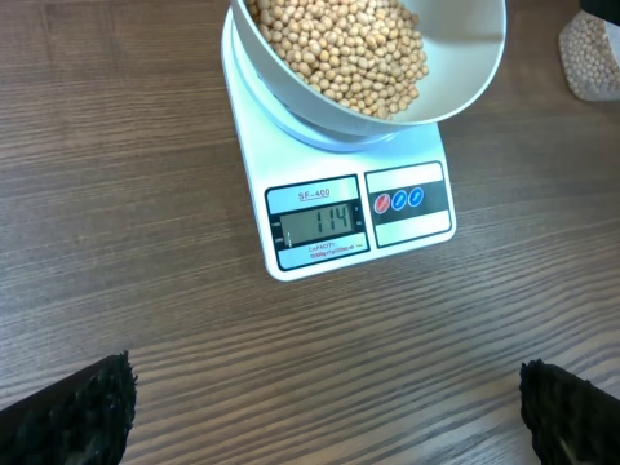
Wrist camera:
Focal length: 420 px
In the gripper's forward direction, the gap from the tips to the scale near [353, 191] measures 20.6 centimeters.
From the hand camera's perspective, the smooth white bowl near [461, 27] is offset from the gripper centerline by 7.3 centimeters up.
Depth-wise, along the approach, the smooth white bowl near [461, 27] lies in front of the fingers by 24.0 centimeters.
With respect to the gripper tips, the lateral displacement of the scale near [353, 191] is 1.0 centimeters to the right.
The side-to-side move that centers the gripper on the smooth white bowl near [461, 27] is 8.2 centimeters to the right.
